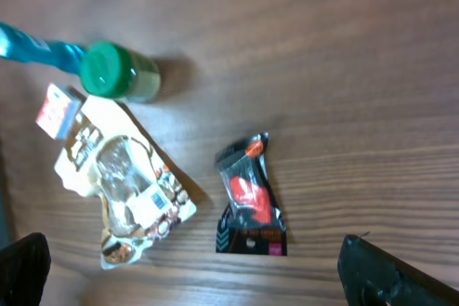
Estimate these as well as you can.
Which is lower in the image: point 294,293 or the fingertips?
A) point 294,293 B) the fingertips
A)
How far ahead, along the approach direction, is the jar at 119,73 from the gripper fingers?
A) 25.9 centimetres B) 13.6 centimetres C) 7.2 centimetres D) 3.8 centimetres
A)
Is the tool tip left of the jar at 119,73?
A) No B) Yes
A)
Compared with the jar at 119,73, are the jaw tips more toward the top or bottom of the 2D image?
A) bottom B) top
A)
